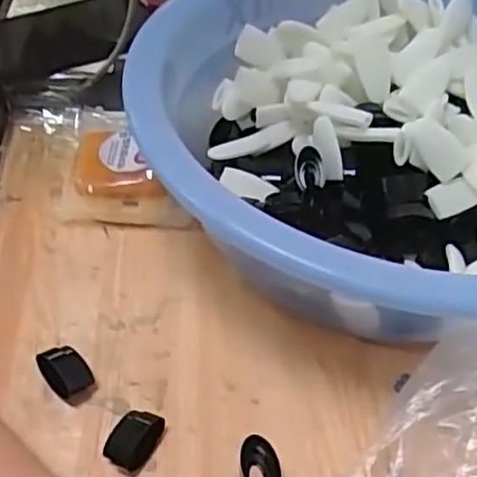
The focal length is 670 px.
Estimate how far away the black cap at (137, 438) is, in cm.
35.5
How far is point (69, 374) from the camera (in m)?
0.37
